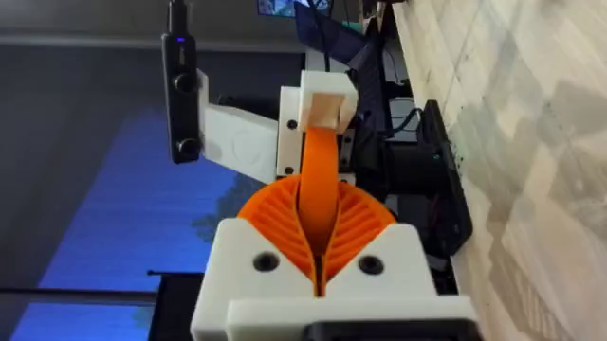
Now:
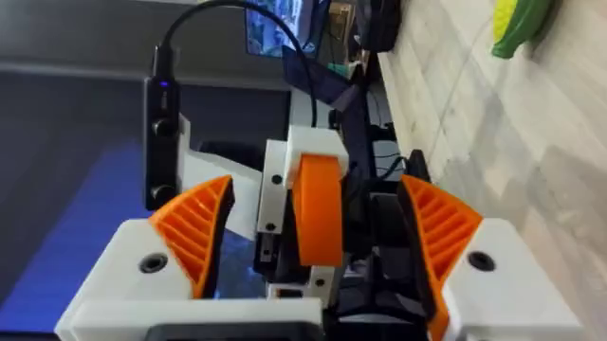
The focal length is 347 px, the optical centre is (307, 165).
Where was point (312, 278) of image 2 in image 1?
hidden
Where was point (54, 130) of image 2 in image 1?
[76, 102]
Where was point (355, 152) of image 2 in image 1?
[369, 105]
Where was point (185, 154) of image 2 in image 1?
[205, 108]
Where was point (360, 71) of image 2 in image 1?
[375, 26]
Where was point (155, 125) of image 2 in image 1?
[175, 80]
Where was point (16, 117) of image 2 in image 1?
[39, 91]
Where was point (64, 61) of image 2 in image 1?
[79, 32]
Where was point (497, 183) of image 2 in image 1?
[509, 124]
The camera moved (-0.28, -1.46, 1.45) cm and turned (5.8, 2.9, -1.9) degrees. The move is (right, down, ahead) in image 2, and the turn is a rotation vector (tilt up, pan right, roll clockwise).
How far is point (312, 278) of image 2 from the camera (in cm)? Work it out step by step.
In image 1: hidden, so can't triangulate
Depth by eye ≈ 26.9 cm
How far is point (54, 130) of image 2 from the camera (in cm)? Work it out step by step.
In image 1: (76, 102)
Lens distortion: small
Corrected for the turn = (76, 102) rotated by (-5.8, -2.9, 1.9) degrees = (55, 128)
Shift in y = 128 - 130 = -2 px, too small to triangulate
Depth by eye ≈ 307.7 cm
